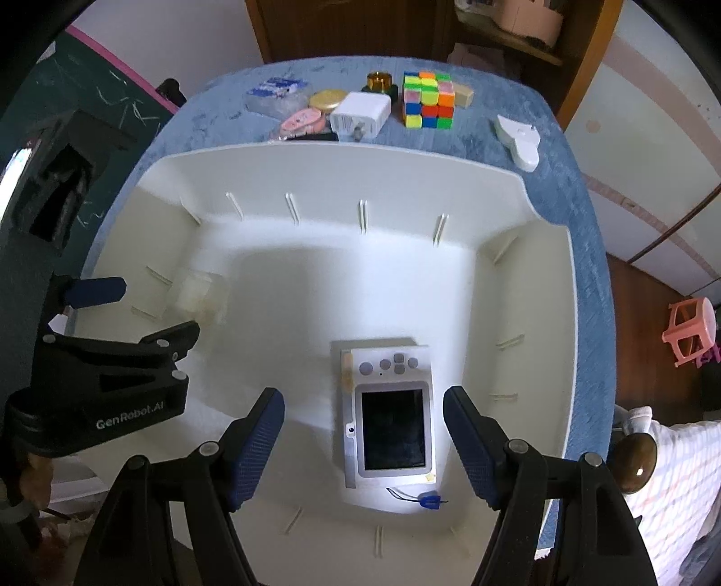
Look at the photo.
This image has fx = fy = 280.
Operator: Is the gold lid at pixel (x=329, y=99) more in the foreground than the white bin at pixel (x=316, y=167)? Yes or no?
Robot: No
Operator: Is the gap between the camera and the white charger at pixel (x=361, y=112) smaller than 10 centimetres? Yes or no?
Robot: No
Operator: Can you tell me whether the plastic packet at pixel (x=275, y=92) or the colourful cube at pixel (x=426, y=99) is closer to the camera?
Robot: Going with the colourful cube.
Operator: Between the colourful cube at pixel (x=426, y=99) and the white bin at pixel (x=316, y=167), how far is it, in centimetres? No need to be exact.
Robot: They're about 17 centimetres apart.
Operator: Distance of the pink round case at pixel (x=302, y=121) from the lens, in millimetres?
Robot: Roughly 244 millimetres.
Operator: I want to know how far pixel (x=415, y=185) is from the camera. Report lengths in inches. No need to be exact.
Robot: I'd estimate 6 inches.
